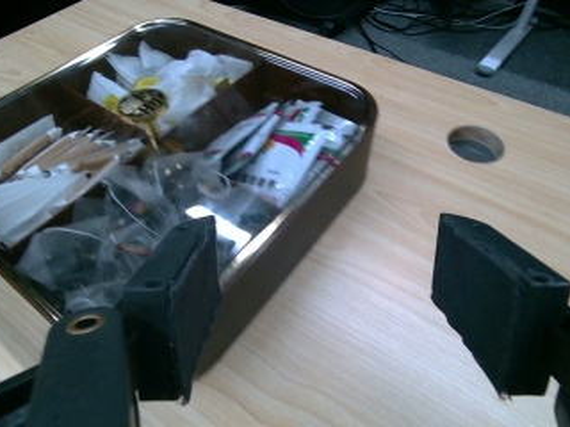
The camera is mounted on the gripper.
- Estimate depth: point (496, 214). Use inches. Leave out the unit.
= 11.7
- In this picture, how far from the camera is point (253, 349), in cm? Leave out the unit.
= 24.1
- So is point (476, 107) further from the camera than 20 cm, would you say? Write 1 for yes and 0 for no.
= 1
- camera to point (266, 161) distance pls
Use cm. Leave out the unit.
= 28.2
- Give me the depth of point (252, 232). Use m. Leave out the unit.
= 0.234
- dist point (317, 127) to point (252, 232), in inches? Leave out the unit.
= 4.0
